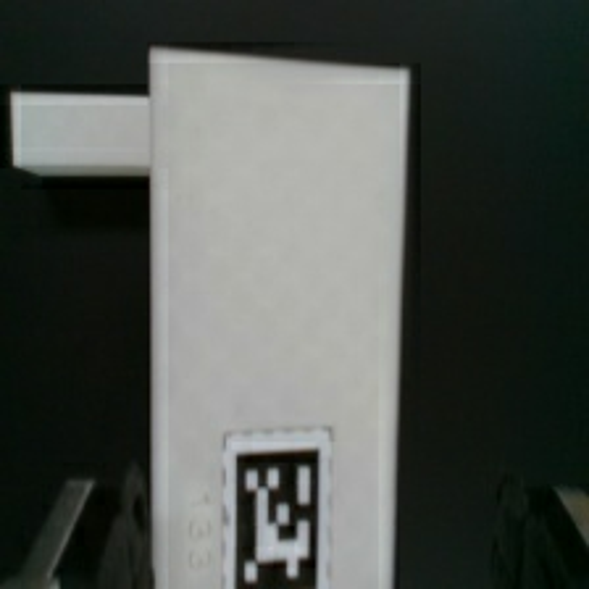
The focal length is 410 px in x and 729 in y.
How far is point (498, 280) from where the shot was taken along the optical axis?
277 mm

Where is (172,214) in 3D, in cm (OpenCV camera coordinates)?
(-2.7, -0.9, 8.7)

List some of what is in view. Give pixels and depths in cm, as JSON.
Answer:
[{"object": "white bar", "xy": [80, 127], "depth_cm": 21.0}, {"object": "cabinet", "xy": [277, 290], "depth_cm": 9.1}]

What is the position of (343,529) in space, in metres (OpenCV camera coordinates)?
(0.010, 0.031, 0.095)

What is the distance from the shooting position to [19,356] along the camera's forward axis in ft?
0.780

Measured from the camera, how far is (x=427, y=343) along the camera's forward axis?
272 millimetres

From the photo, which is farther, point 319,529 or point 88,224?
point 88,224

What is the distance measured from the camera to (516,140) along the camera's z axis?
27.5cm

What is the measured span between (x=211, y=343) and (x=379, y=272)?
0.126 feet

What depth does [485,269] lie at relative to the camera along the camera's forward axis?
0.903 feet

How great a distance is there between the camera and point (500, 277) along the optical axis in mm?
277

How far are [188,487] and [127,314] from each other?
0.571ft

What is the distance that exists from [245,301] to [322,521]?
0.108 ft

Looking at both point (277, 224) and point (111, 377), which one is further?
point (111, 377)

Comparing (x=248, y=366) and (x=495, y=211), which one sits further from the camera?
(x=495, y=211)

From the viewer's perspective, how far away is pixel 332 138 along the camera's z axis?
9.1cm

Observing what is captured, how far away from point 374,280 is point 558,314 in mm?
250

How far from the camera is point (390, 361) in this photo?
0.309 feet
